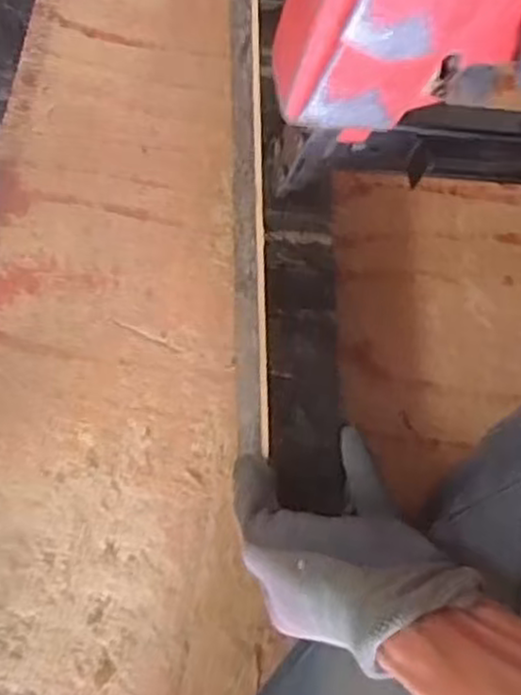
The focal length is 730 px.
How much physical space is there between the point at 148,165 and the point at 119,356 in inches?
5.34

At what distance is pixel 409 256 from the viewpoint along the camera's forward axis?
0.514m

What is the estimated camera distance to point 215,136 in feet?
1.656

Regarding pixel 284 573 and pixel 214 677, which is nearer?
pixel 284 573

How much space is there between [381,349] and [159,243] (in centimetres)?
16.7

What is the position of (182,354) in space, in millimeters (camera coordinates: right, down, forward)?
(-53, 4, 490)

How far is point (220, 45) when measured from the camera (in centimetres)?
50.8

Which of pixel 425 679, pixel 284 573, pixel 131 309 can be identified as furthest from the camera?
pixel 131 309

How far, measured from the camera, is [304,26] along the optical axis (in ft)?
0.976

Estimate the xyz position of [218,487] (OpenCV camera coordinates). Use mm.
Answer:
(-28, 89, 484)

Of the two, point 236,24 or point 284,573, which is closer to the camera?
point 284,573

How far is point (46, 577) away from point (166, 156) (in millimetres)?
288

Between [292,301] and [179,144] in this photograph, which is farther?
[179,144]

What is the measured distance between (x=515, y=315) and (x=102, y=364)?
0.285 metres

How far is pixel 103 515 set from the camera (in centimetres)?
47.7

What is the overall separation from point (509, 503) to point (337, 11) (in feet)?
0.926

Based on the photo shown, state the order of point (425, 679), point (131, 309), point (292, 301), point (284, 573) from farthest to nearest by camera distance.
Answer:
point (131, 309) → point (292, 301) → point (284, 573) → point (425, 679)

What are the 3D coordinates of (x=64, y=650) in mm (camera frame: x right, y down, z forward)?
(-122, 185, 470)

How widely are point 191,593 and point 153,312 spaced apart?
7.06 inches

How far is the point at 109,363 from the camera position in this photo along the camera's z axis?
48.5 cm

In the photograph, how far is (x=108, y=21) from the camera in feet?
1.646

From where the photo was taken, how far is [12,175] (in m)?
0.481

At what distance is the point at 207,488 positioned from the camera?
0.484 metres
